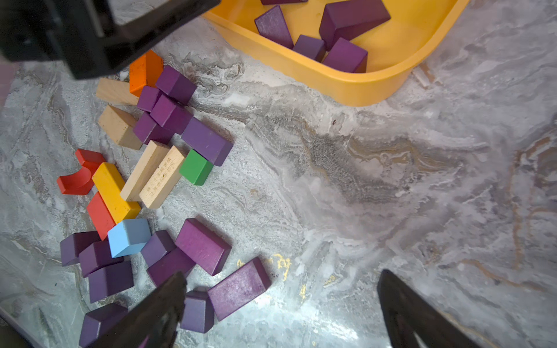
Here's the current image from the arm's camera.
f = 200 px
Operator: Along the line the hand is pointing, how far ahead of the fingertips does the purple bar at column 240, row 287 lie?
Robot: 5.7 cm
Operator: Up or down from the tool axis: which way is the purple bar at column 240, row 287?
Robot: down
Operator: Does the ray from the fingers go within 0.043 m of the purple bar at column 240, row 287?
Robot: no
